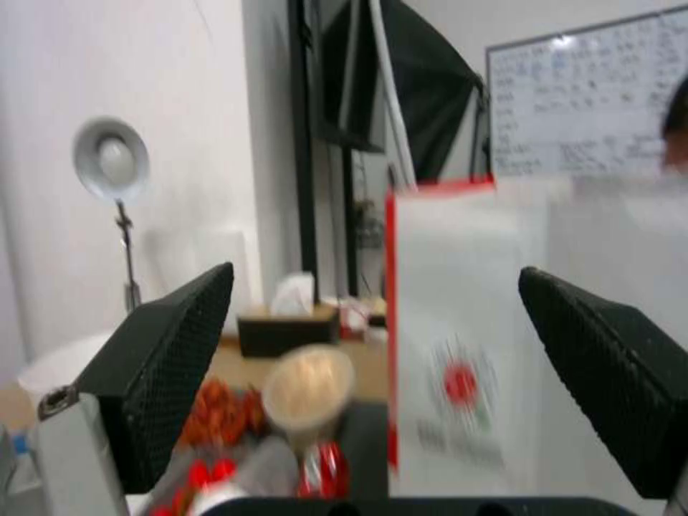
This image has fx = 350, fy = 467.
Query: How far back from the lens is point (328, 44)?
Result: The depth is 961 mm.
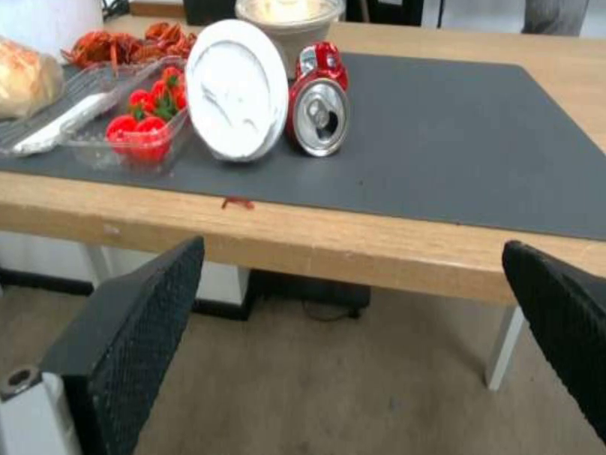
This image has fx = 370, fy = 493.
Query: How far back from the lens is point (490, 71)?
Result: The depth is 526 mm.
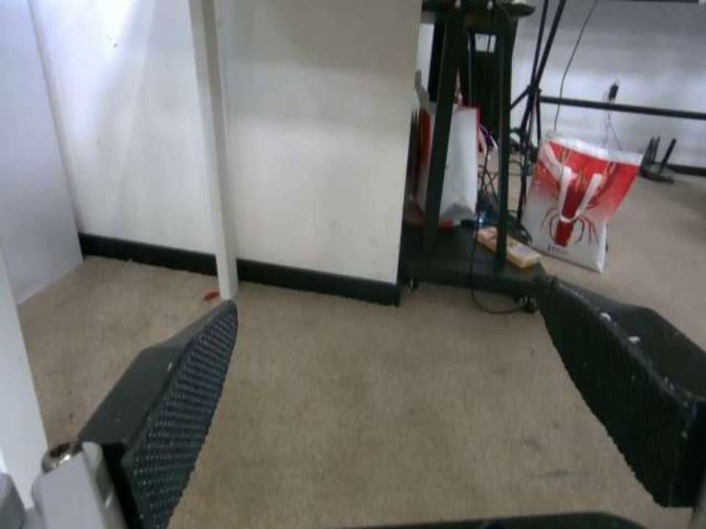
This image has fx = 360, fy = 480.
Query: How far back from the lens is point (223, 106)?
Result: The depth is 830 mm.
